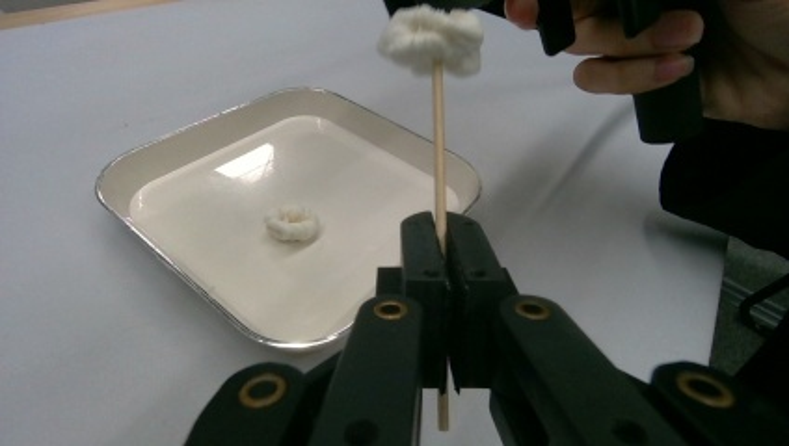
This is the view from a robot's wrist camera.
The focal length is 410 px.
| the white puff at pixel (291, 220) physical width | 2.4 centimeters |
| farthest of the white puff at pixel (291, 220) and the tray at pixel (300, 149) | The tray |
